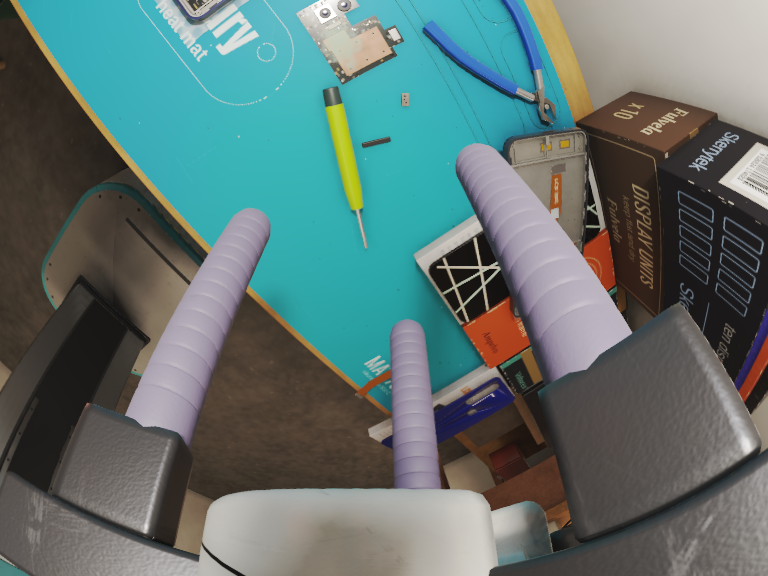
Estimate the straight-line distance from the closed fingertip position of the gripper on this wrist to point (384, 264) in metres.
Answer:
0.133

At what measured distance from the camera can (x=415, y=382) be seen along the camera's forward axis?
0.135 meters

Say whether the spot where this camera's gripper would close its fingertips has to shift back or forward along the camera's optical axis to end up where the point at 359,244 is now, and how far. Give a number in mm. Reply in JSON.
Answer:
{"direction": "forward", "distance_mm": 120}

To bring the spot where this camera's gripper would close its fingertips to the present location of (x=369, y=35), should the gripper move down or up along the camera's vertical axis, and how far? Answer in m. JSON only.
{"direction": "up", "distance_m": 0.139}

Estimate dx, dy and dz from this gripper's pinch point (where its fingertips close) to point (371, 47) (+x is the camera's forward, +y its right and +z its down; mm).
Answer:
(41, -5, -132)

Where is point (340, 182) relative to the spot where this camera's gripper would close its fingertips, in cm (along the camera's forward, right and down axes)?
(9.1, -2.7, -5.4)

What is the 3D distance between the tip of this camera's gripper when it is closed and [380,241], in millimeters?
123

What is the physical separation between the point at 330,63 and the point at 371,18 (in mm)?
40

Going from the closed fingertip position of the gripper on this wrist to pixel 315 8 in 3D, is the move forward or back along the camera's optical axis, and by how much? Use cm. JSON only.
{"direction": "forward", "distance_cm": 2.1}

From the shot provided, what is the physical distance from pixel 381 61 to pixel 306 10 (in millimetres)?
60

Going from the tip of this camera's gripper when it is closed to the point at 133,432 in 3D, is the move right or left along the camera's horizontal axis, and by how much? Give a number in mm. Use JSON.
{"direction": "left", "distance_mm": 48}

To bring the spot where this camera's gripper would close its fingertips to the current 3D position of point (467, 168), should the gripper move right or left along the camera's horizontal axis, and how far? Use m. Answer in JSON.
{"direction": "right", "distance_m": 0.028}

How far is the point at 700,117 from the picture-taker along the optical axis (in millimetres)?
150

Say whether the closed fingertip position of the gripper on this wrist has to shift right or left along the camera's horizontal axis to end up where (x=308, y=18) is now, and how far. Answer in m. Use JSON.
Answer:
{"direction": "left", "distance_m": 0.044}

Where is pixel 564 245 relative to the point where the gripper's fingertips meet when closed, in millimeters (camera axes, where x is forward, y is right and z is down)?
(-81, 37, 11)

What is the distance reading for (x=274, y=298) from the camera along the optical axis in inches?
10.68

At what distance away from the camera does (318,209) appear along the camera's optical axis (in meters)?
0.238

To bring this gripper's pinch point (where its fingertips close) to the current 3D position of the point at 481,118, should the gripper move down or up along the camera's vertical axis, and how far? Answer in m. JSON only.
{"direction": "up", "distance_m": 0.102}

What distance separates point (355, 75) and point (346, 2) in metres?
0.050

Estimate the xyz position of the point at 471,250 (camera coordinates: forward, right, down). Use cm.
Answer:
(26.3, 6.8, -2.9)
